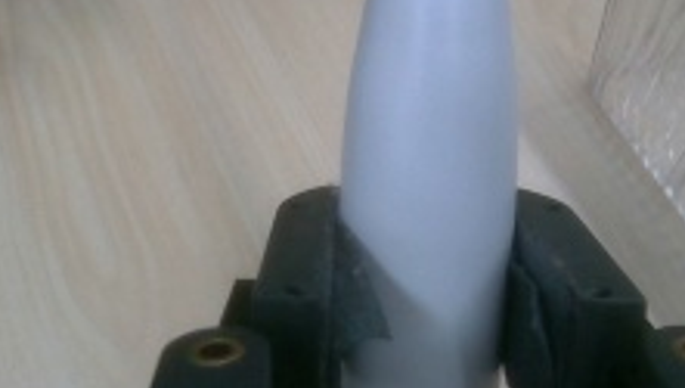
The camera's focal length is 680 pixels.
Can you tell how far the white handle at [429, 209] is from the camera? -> It's 7.9 cm away.
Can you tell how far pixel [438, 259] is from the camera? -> It's 8.1 cm away.
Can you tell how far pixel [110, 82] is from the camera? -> It's 25.5 cm away.
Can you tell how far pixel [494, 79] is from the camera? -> It's 7.7 cm away.
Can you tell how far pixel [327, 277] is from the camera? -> It's 7.5 cm away.
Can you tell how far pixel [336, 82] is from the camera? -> It's 24.3 cm away.
